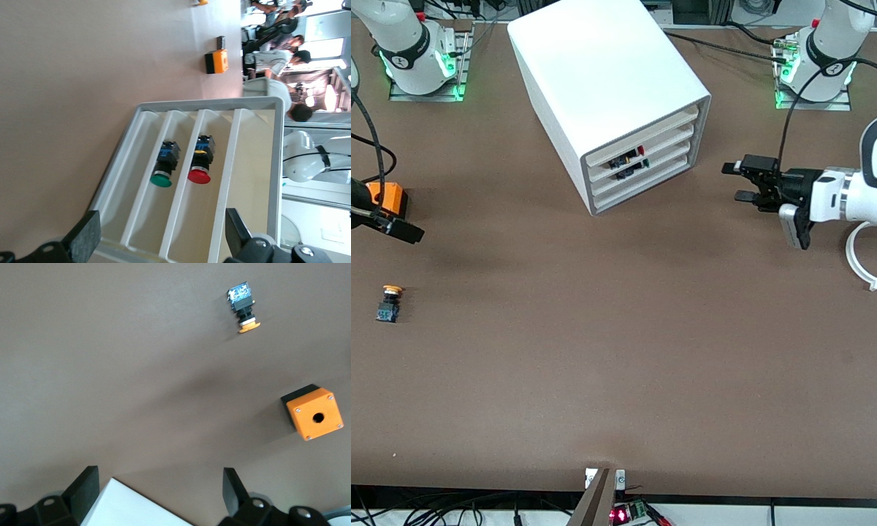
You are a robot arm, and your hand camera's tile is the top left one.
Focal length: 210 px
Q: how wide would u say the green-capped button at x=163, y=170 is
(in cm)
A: 3.7 centimeters
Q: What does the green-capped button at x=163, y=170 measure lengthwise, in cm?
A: 8.4 centimeters
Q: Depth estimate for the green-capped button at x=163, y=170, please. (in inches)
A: 14.2 inches
